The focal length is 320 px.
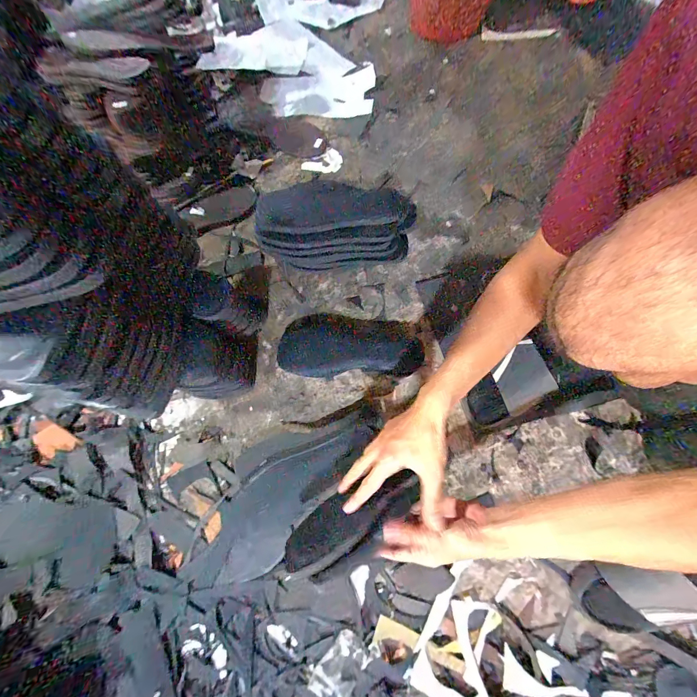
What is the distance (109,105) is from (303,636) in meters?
0.906

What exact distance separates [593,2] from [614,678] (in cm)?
131.7

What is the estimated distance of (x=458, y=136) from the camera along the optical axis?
0.705 metres

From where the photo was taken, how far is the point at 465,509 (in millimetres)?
394

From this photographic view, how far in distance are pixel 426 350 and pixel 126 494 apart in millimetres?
568

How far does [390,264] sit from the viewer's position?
640mm

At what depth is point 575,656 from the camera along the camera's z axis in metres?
0.475

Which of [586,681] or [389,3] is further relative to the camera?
[389,3]

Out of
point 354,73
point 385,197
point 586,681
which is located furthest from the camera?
point 354,73

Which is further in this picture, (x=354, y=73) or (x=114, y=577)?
(x=354, y=73)

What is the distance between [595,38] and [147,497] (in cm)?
137.6

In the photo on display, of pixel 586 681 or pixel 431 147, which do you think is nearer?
pixel 586 681

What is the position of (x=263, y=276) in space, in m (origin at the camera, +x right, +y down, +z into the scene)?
(-0.172, -0.144, 0.649)

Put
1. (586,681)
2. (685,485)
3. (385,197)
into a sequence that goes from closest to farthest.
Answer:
(685,485) < (586,681) < (385,197)

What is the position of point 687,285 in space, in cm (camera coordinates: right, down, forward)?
(15.2, -2.8, 14.5)

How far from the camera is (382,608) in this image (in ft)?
1.632

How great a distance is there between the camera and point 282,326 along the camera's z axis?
0.616 m

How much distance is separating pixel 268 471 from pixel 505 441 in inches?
15.30

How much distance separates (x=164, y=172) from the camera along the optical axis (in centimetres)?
65.5

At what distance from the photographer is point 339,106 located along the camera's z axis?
2.467ft

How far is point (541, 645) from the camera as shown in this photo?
0.479 m

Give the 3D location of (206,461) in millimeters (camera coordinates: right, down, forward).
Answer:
(-243, 192, 552)

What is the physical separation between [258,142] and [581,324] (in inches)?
30.70
